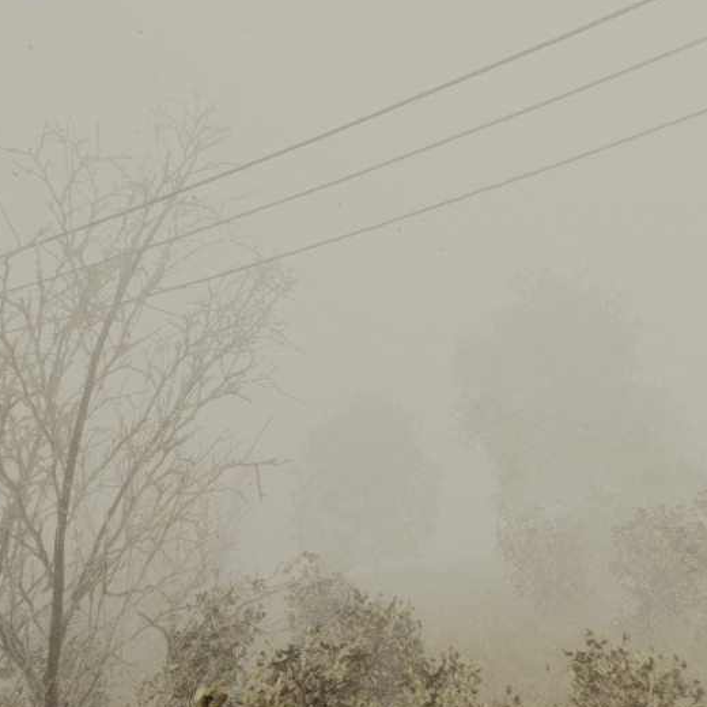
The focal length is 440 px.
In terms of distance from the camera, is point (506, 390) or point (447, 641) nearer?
point (447, 641)

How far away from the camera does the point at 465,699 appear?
640cm

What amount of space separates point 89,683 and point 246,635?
253 inches

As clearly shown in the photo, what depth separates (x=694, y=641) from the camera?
1085 cm

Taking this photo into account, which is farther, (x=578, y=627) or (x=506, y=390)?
(x=506, y=390)

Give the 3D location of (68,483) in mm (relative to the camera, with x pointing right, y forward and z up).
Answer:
(-4955, 7826, -2291)

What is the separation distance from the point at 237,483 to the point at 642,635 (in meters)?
20.3

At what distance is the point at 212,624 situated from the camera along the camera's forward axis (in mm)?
9191

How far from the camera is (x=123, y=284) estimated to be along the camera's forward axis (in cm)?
995

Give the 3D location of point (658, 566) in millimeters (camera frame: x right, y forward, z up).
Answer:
(9726, 13361, -6788)

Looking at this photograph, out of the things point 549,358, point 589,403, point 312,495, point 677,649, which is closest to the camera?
point 677,649

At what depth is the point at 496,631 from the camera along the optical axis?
1540 centimetres

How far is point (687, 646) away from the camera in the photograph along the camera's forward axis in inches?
430

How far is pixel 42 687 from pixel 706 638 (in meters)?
15.1

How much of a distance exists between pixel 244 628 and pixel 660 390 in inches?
1082

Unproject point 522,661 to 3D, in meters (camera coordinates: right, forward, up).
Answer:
(4.96, 12.40, -8.99)

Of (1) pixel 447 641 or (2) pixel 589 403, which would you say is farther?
(2) pixel 589 403

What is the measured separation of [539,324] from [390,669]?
19705 mm

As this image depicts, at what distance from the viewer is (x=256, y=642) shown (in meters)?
19.7

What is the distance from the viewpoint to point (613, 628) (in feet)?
43.1

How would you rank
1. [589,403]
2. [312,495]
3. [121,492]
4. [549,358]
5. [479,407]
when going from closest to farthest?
1. [121,492]
2. [479,407]
3. [549,358]
4. [589,403]
5. [312,495]

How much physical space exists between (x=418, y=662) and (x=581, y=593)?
14.7 m
